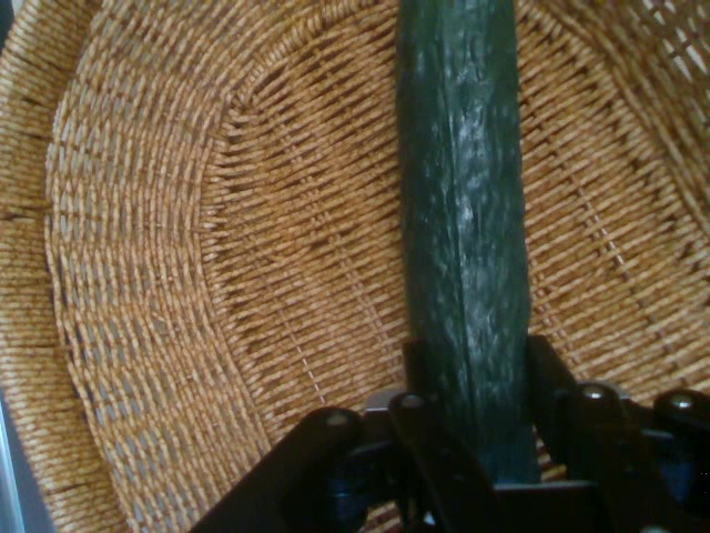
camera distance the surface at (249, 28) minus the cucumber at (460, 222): 0.08 meters.
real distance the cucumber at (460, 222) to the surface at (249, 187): 0.12 meters.
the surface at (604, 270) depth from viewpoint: 0.22 meters.
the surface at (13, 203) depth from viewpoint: 0.24 meters.
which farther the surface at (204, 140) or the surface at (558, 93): The surface at (204, 140).
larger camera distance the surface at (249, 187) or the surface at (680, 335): The surface at (249, 187).
